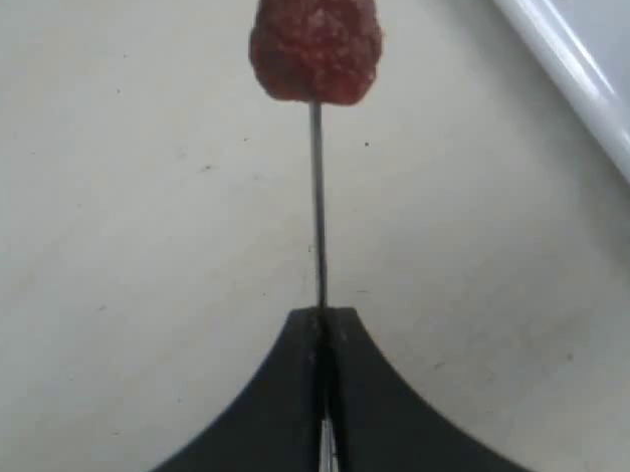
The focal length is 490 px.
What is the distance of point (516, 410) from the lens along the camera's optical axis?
0.715 ft

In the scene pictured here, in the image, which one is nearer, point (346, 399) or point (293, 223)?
point (346, 399)

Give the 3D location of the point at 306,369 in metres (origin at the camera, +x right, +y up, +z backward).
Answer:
(-0.001, -0.024, -0.089)

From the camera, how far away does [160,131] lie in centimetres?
22.6

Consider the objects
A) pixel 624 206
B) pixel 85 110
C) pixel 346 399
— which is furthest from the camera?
pixel 85 110

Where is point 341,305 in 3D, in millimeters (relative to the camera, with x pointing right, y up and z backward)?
(12, -31, -223)

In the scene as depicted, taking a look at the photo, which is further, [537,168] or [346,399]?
[537,168]

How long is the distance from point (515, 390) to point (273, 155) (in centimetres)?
14.6

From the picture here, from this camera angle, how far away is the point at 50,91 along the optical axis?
23.2 centimetres

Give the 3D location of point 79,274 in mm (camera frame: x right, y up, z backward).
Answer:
(-112, -18, -238)

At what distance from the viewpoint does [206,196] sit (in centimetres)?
22.7

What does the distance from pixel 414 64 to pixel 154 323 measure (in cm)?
16.7

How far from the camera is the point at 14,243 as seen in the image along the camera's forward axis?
0.241 metres

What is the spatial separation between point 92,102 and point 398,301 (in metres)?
0.167

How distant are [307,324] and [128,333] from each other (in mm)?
161

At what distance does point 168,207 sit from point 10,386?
0.395 ft

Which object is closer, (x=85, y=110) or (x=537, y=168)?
(x=537, y=168)

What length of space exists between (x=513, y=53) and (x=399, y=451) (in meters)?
0.187

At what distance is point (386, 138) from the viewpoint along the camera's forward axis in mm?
213

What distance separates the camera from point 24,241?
0.789 feet

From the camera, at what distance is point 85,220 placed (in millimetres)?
235

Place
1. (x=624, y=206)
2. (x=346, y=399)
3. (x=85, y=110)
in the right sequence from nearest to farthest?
(x=346, y=399) → (x=624, y=206) → (x=85, y=110)

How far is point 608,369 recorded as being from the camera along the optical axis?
8.32 inches
